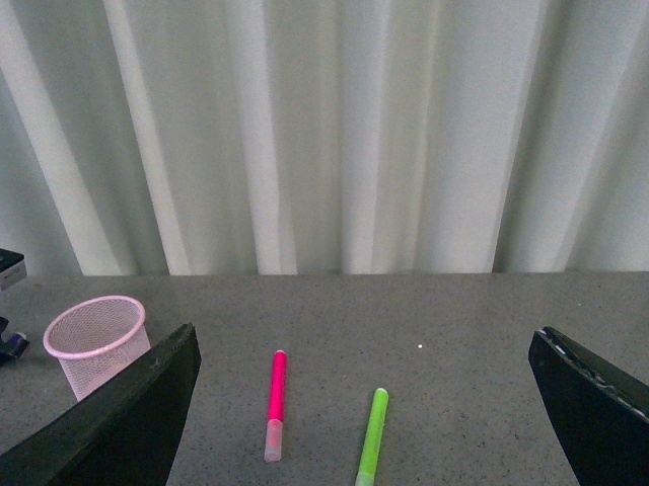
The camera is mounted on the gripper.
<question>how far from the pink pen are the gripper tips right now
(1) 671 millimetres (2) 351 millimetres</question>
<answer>(2)</answer>
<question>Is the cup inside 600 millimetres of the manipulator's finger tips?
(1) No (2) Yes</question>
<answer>(2)</answer>
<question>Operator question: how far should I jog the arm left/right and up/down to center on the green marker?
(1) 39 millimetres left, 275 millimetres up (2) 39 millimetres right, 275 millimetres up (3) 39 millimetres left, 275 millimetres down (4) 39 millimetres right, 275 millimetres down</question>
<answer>(4)</answer>
